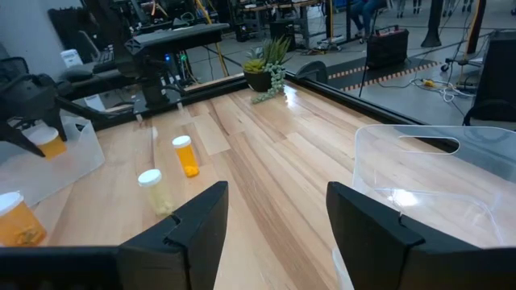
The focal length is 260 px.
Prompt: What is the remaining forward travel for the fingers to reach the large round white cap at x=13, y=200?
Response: About 16.9 centimeters.

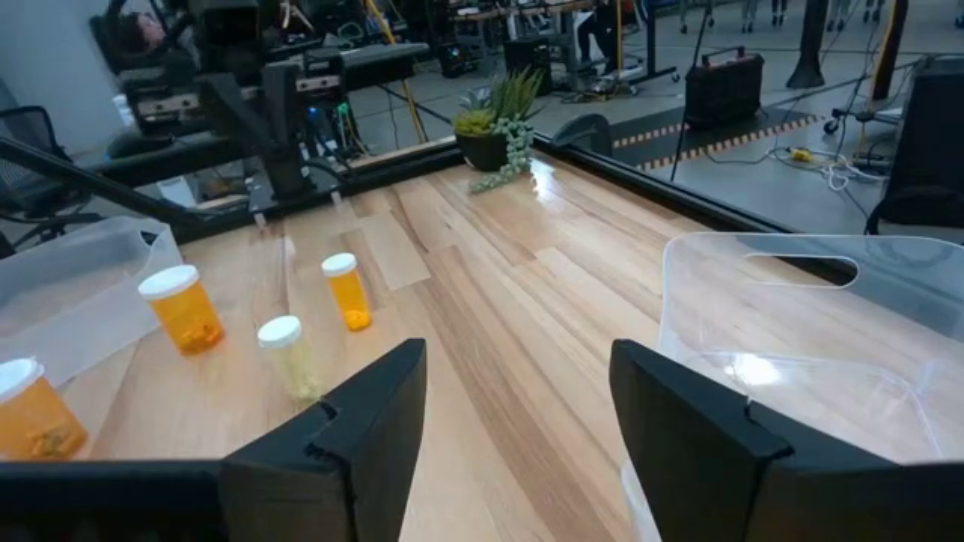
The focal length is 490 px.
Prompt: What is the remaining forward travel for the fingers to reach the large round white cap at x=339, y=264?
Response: About 26.0 centimeters.

